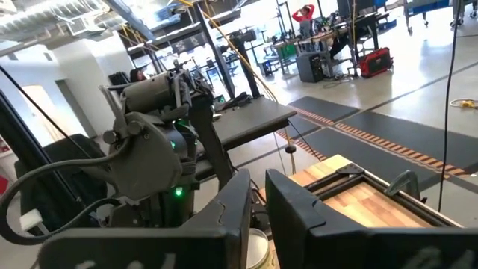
Does the TCP fall short of the can after 87 millimetres along its heading?
1) No
2) Yes
2) Yes
up/down in my cam frame to face the can
1) up
2) down
2) down
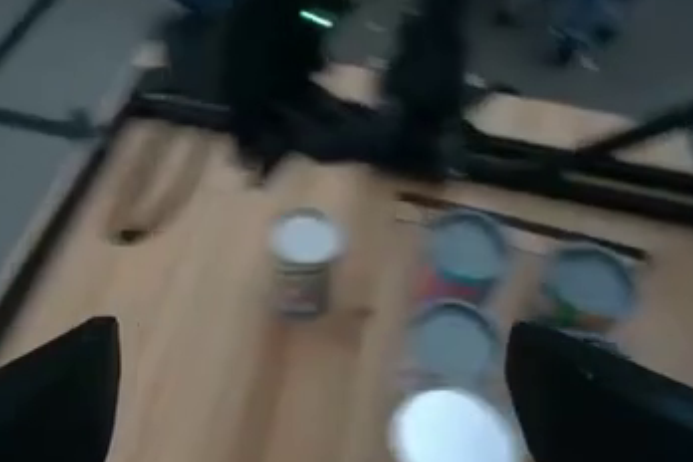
Does the TCP fall short of the lid @ column 453, row 441 after 90 millimetres along its heading?
1) Yes
2) No
1) Yes
up/down in my cam frame to face the lid @ column 453, row 441
1) up
2) down
2) down
